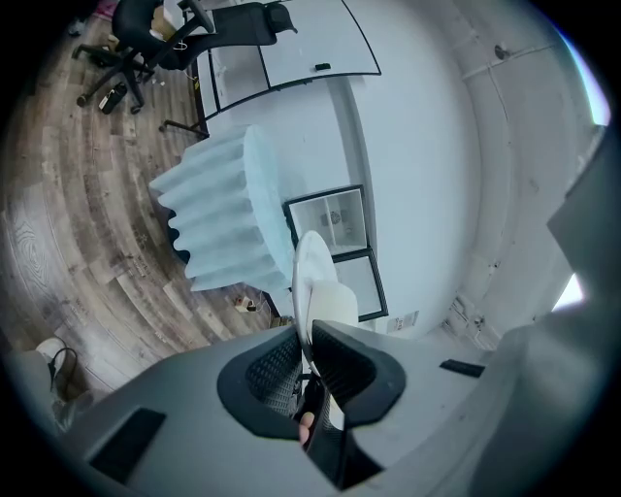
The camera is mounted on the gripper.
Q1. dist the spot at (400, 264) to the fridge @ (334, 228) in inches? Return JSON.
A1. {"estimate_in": 40.4}

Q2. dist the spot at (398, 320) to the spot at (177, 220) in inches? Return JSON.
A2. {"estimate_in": 106.3}

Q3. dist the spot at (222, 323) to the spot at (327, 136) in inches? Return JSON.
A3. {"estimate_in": 73.1}

